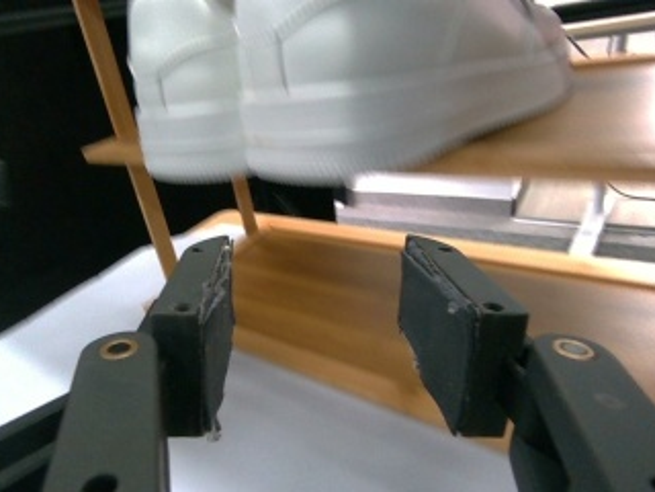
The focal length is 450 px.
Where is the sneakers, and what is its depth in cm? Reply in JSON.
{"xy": [400, 70], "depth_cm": 19.2}
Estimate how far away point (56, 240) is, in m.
1.186
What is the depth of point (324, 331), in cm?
40.4
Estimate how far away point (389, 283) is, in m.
0.446
